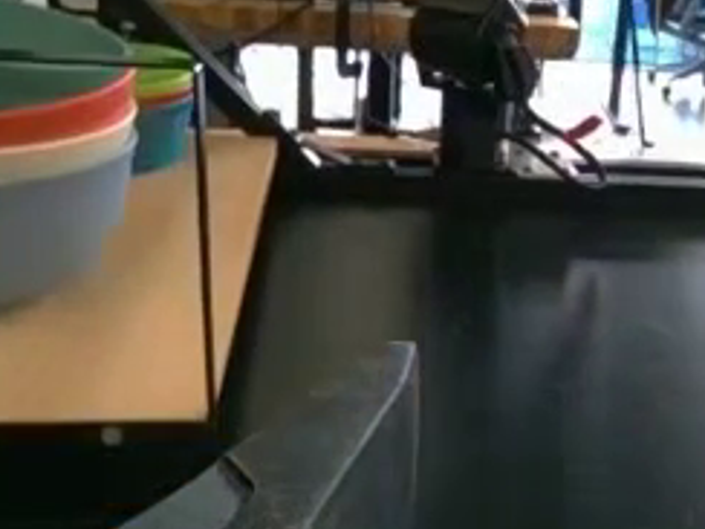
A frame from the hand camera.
Question: For my depth test, please say which of the surface at 24,426 and the surface at 192,504 is the farther object. Tell me briefly.
Answer: the surface at 24,426

Question: Say whether the surface at 535,417 sits closer to the lens than the surface at 345,171 does.
Answer: yes

Question: Which one is closer to the lens, the surface at 379,290 or the surface at 53,299, in this image? Tell me briefly.
Answer: I'd say the surface at 53,299.

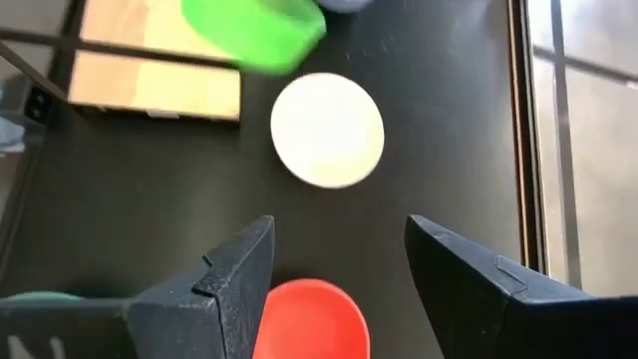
Question: For my depth test, please say which of the surface at 134,114 and the surface at 491,242 is the farther object. Tell me briefly.
Answer: the surface at 491,242

Question: Say whether the surface at 419,317 sits closer to the lens than the surface at 129,106 does.
Answer: no

Question: Which one is closer to the lens, the surface at 292,326 or the surface at 434,267, in this image? Tell me briefly.
Answer: I'd say the surface at 434,267.

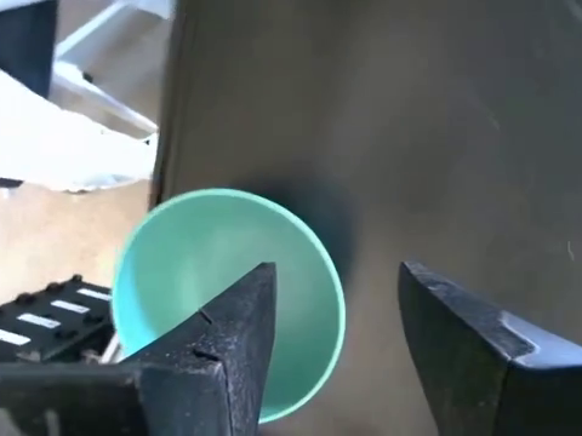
Question: For my depth test, please say which of the surface at 5,321 and the surface at 239,418 is the farther object. Tell me briefly.
Answer: the surface at 5,321

Question: Say whether the surface at 9,296 sits closer to the lens than the surface at 193,167 does.
Answer: no

Question: Which one is closer to the lens, the surface at 371,417 or the surface at 435,78, in this image? Tell me briefly.
Answer: I'd say the surface at 435,78.

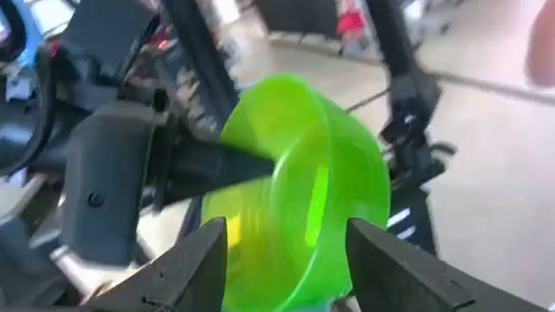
Question: For my depth test, please say which of the surface at 473,16 and the surface at 187,16 is the farther object. Tell me briefly.
Answer: the surface at 473,16

Question: Say whether the surface at 283,161 sits closer to the lens than the surface at 447,139 does.
Answer: yes

Question: Which one is closer to the lens, the surface at 533,228 or the surface at 360,52, in this image? Tell me briefly.
Answer: I'd say the surface at 533,228.

